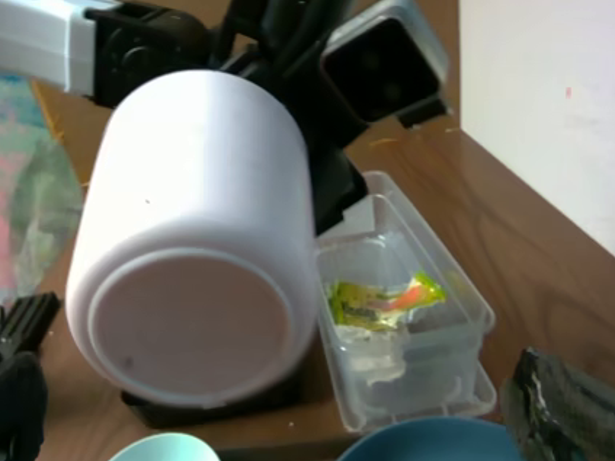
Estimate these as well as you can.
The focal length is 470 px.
Measured from the camera, the point at (550, 405) is 0.085 metres away.
In camera coordinates, the point at (339, 271) has a depth of 0.647 metres.
Looking through the camera, the point at (35, 275) is about 1.153 metres away.
Going straight from the point at (339, 271) to the point at (247, 256) covers 0.550 metres.
Of the two, the point at (247, 256) and the point at (560, 3), the one nearest the camera is the point at (247, 256).
In this photo, of the point at (160, 335) and the point at (7, 374), the one closer to the camera is the point at (7, 374).
The real-world distance between the point at (7, 374) and the point at (550, 405) is approximately 0.094 metres.
